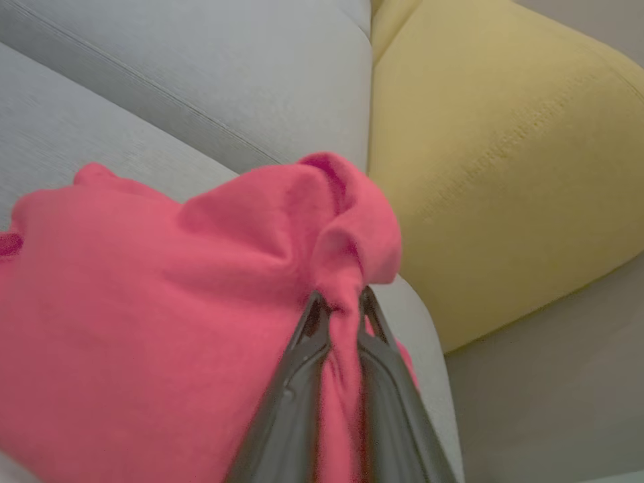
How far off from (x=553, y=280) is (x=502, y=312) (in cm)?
9.6

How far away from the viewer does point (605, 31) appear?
2.237 feet

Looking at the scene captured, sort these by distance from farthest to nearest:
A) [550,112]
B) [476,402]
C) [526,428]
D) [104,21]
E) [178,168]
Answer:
[476,402], [526,428], [104,21], [550,112], [178,168]

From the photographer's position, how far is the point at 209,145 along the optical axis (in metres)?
0.43

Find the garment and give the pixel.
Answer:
(143, 302)

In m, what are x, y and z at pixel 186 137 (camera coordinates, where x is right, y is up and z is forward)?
(-0.166, 0.127, 0.425)

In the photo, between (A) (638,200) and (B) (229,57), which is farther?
(B) (229,57)

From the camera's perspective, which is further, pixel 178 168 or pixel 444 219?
pixel 444 219

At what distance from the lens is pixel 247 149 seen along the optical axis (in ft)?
1.47

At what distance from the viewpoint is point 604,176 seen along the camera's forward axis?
1.187 ft

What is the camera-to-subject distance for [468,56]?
0.52 meters

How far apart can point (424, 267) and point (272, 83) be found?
373mm

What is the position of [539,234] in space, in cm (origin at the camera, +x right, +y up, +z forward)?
(28.1, 0.9, 41.4)

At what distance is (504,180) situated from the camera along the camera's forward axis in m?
0.38

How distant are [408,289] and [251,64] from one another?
16.64 inches

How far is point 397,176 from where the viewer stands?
0.50 metres

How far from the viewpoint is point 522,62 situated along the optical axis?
402mm

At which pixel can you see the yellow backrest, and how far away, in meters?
[511,187], 0.386 meters

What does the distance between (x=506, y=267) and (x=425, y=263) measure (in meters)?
0.11
